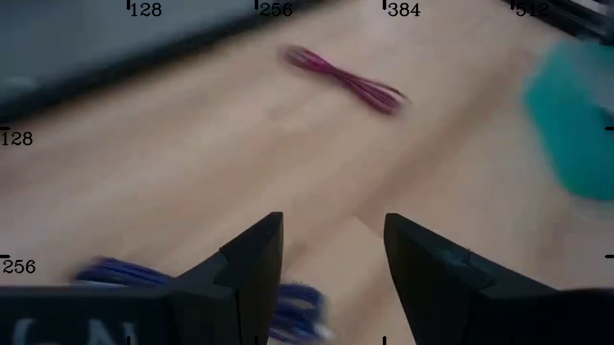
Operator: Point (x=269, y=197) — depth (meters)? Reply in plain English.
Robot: Close to 0.270 metres.
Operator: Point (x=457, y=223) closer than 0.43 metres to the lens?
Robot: Yes.
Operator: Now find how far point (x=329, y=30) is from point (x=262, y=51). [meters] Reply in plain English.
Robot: Somewhere around 0.112 metres.
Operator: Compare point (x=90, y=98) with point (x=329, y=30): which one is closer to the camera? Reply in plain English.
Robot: Looks like point (x=90, y=98).
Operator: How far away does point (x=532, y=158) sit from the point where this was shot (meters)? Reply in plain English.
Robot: Looks like 0.355 metres.
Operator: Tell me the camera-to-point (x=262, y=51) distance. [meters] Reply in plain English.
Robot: 0.381 metres, roughly.
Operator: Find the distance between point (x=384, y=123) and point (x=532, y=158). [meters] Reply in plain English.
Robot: approx 0.179 metres
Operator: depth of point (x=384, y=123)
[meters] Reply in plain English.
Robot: The camera is 0.346 metres from point (x=384, y=123).
